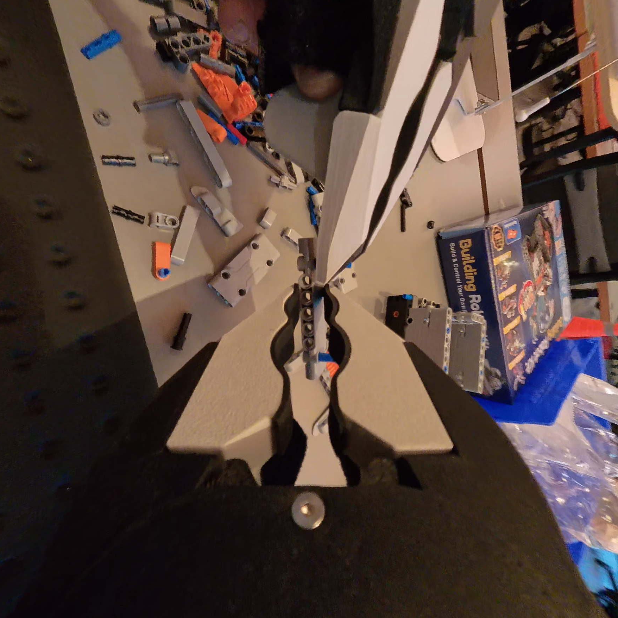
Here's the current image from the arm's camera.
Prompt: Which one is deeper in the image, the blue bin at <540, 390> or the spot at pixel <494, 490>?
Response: the blue bin at <540, 390>

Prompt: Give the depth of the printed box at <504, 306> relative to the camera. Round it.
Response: approx. 34cm

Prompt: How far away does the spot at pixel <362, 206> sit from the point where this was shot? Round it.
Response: approx. 11cm

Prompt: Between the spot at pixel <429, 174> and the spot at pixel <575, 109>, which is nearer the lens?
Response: the spot at pixel <429, 174>

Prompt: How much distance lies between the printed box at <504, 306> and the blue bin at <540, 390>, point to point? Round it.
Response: approx. 13cm

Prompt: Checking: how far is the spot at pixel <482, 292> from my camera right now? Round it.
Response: approx. 34cm

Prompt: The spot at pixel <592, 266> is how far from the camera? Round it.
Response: approx. 111cm

